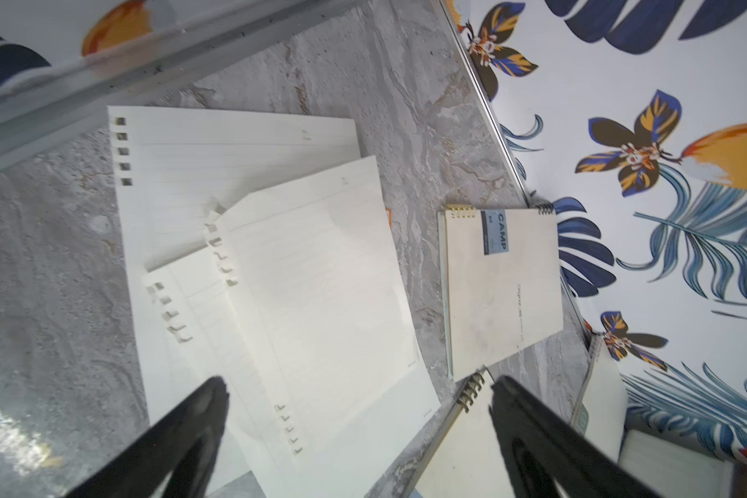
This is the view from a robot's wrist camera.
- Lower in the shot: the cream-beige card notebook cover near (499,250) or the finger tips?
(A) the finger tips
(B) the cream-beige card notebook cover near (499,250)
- A
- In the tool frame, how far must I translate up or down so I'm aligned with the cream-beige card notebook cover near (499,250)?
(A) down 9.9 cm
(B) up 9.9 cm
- A
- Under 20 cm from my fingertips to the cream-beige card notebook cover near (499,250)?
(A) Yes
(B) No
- B
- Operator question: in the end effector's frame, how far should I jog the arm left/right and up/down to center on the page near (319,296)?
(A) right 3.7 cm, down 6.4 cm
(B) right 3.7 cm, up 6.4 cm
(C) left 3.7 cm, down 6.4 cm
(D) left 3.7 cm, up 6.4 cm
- C
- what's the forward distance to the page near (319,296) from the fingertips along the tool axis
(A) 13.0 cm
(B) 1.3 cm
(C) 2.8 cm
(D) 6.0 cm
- A
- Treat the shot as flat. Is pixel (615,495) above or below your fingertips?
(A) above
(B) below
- B
